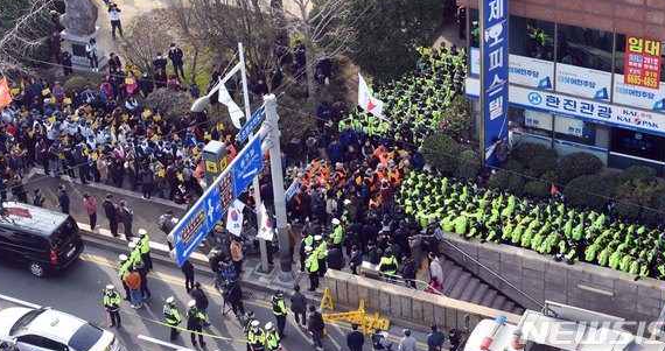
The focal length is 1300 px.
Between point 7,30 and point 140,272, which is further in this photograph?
point 7,30

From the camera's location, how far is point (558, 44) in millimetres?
37510

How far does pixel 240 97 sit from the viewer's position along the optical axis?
43.2 m

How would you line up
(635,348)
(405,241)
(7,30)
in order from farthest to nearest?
1. (7,30)
2. (405,241)
3. (635,348)

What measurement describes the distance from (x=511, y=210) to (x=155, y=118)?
12.5m

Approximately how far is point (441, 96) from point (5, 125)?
562 inches

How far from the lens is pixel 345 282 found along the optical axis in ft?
113

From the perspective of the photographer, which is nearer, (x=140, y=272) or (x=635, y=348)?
(x=635, y=348)

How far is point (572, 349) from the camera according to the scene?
1167 inches

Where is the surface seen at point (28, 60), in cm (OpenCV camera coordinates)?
(-1063, -404, 4551)

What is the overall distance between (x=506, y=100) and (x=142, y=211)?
1142 cm

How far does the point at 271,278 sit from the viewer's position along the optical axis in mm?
35907

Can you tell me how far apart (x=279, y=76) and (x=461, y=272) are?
10.9 meters

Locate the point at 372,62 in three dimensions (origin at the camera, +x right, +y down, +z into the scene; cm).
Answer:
(129, -362, 4171)

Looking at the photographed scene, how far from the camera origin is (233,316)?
34934 mm

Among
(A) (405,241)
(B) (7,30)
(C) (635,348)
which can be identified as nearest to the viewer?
(C) (635,348)

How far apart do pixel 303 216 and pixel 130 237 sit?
5.22 metres

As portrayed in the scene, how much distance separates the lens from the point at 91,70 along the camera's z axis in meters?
46.5

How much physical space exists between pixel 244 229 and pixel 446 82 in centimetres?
863

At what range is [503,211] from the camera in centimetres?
3577

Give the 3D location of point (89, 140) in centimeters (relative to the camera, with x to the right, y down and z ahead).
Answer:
(-772, -111, 4133)

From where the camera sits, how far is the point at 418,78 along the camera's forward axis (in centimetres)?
4198

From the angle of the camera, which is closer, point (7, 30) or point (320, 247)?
point (320, 247)
